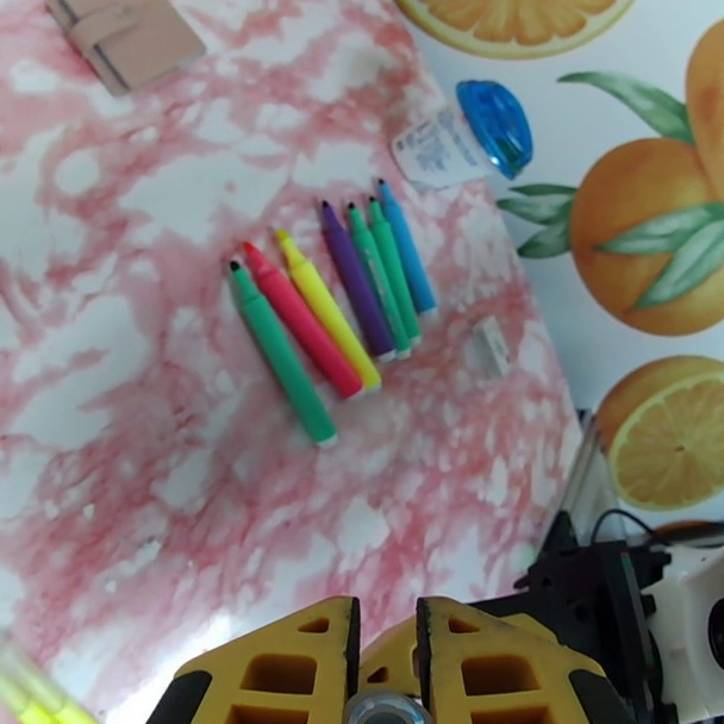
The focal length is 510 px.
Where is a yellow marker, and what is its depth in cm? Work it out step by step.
Location: (305, 278)
Opposite edges: (277, 232), (375, 389)
Apparent size = sqrt((375 - 277)^2 + (389 - 232)^2) = 185 px
True size: about 12.1 cm
Distance from the camera = focal length * true size / apparent size = 510 * 12.1 / 185 = 33.4 cm
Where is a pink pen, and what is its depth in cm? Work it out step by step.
Location: (273, 282)
Opposite edges: (244, 243), (354, 394)
Apparent size = sqrt((354 - 244)^2 + (394 - 243)^2) = 187 px
True size: about 11.8 cm
Distance from the camera = focal length * true size / apparent size = 510 * 11.8 / 187 = 32.2 cm
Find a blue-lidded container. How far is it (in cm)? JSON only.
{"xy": [478, 139], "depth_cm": 38.1}
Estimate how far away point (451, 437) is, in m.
0.423
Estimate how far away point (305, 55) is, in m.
0.369
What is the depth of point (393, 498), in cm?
35.3
